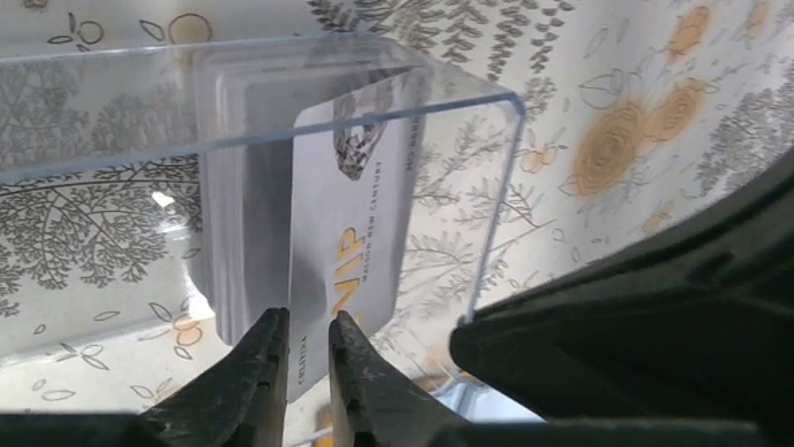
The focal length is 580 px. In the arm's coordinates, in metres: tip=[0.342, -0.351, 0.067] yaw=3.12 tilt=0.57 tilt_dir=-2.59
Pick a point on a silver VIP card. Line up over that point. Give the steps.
Silver VIP card: at (348, 230)
Spot straight below the gripper: (306, 320)
Offset right in the image ~ 0.010 m
Offset up in the image ~ 0.024 m
Image right, in the arm's axes = (cos(yaw), sin(yaw)) = (cos(3.12), sin(3.12)) = (-1.000, 0.022)
Image up, in the arm's axes = (-sin(yaw), cos(yaw)) = (-0.022, -1.000)
Move = offset right * image right + offset up * image up = 0.010 * (-1.000, 0.022) + 0.024 * (-0.022, -1.000) = (-0.011, -0.024) m
Target = tip + move = (0.342, -0.351) + (-0.011, -0.024) = (0.331, -0.375) m
Distance to move = sqrt((-0.011)**2 + (-0.024)**2) = 0.026 m
Lined up before moving (within 0.02 m)? 0.026 >= 0.02, so no
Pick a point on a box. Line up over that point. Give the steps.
Box: at (14, 149)
Spot straight below the gripper: (306, 320)
Offset right in the image ~ -0.056 m
Offset up in the image ~ 0.039 m
Image right, in the arm's axes = (cos(yaw), sin(yaw)) = (cos(3.12), sin(3.12)) = (-1.000, 0.022)
Image up, in the arm's axes = (-sin(yaw), cos(yaw)) = (-0.022, -1.000)
Move = offset right * image right + offset up * image up = -0.056 * (-1.000, 0.022) + 0.039 * (-0.022, -1.000) = (0.055, -0.040) m
Target = tip + move = (0.342, -0.351) + (0.055, -0.040) = (0.397, -0.391) m
Distance to move = sqrt(0.055**2 + (-0.040)**2) = 0.068 m
Lined up before moving (within 0.02 m)? 0.068 >= 0.02, so no
